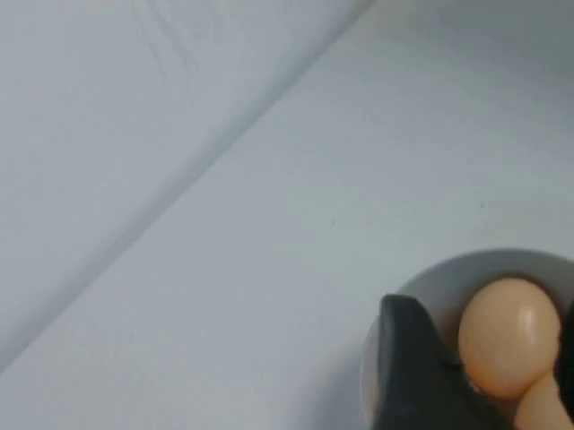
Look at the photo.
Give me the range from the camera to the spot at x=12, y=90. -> ~0.413 m
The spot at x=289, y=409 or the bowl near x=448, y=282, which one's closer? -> The bowl near x=448, y=282
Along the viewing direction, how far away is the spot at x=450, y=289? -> ~0.292 m
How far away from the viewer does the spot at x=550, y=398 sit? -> ~0.236 m
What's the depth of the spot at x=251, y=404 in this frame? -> ~0.354 m
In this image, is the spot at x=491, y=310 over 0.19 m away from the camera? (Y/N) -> Y
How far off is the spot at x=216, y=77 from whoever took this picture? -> ~0.522 m
